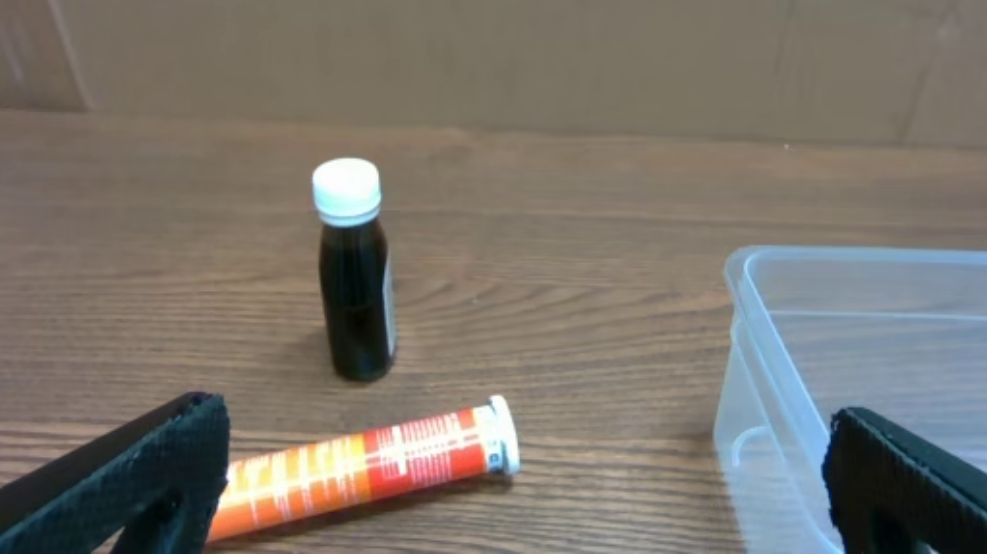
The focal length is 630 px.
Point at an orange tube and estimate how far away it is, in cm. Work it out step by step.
Position in the image: (298, 483)
Opposite edges: (350, 434), (364, 500)
Apparent span = sqrt((364 - 350)**2 + (500 - 434)**2) = 67 px
Real span ~ 2.7 cm
Distance = focal length * real span / apparent span = 630 * 2.7 / 67 = 25.4 cm
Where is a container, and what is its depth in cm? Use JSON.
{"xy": [980, 342], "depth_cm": 29.4}
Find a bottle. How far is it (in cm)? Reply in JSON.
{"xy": [354, 257], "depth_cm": 29.0}
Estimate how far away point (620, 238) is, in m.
0.460
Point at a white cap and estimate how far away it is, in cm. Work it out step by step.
Position in the image: (344, 176)
Opposite edges: (313, 193), (379, 193)
Apparent span = 379 - 313 = 66 px
Real span ~ 2.9 cm
Distance = focal length * real span / apparent span = 630 * 2.9 / 66 = 27.7 cm
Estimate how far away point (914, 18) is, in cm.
56.3
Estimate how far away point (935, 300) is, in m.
0.276
